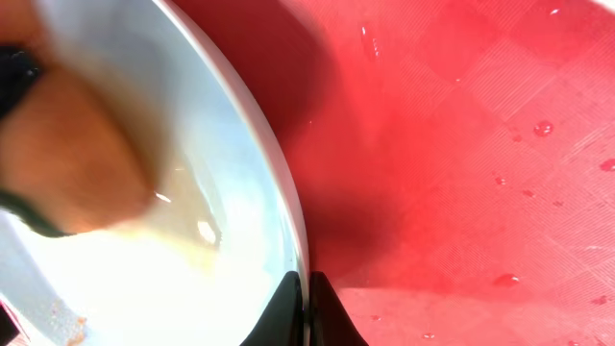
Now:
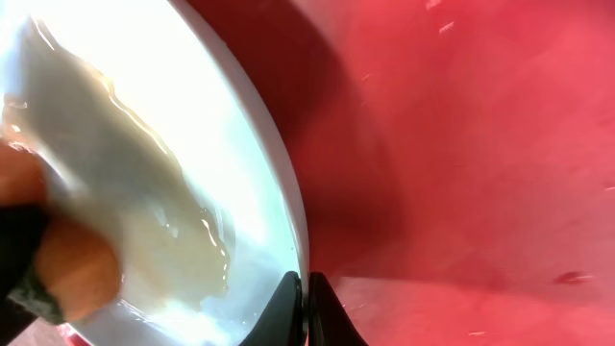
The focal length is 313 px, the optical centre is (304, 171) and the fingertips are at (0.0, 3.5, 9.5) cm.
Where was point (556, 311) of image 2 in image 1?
[497, 312]
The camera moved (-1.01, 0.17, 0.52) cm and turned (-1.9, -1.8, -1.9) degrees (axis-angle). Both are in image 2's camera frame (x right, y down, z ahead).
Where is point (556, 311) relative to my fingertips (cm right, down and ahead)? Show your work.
Same point in image 1: (497, 312)
Lens distortion: small
With the camera's turn undone = (497, 312) rotated by (1.9, 1.8, 1.9) degrees = (503, 309)
Disparity in x = 503 - 556 = -53 px
Pixels from centre = 503 - 304 = 199 px
Depth = (focal length * move right - pixels from centre * move ahead) / disparity = (313 * (-1.01) - 199 * 0.52) / (-53) = (-316.13 - 103.48) / (-53) = -419.61 / (-53) = 7.9 cm
Right of the camera = (x - centre x) * depth / focal length = (556 - 304) * 7.9 / 313 = 6.4 cm
Down from the camera = (y - centre y) * depth / focal length = (311 - 171) * 7.9 / 313 = 3.5 cm
From the fingertips = (right, down, depth) - fingertips = (6.4, 3.5, 7.9) - (0.0, 3.5, 9.5) = (6.4, 0.0, -1.6) cm
Would the fingertips close on that exact spot? no
